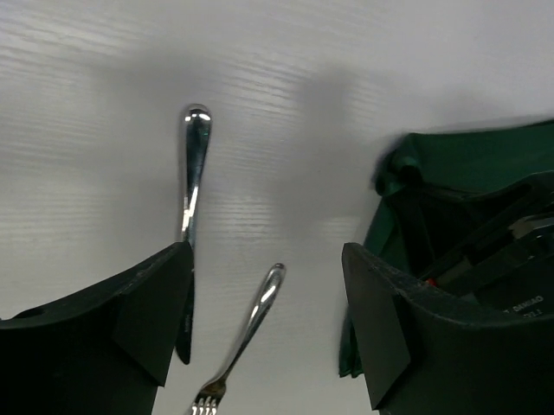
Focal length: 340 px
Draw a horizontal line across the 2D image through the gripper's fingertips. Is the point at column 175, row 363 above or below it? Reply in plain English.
The point at column 175, row 363 appears below the gripper's fingertips in the 2D image.
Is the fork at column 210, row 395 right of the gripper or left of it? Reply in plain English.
To grasp the fork at column 210, row 395, the jaws have to slide left.
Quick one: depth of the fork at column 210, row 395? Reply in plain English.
The range from the camera to the fork at column 210, row 395 is 27.2 centimetres.
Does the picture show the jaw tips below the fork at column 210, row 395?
No.
